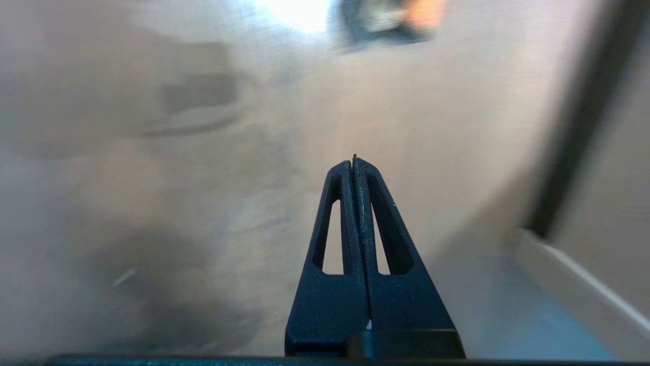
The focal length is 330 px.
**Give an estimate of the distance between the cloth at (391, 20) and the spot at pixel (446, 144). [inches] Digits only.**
7.0

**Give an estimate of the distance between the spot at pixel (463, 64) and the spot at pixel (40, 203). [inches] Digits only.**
18.7

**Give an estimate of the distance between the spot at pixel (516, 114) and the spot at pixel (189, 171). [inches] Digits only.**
16.8

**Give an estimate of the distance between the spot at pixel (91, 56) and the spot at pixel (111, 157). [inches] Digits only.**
3.6

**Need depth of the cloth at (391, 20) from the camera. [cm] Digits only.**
32.9

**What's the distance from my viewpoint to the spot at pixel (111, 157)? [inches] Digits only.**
12.2

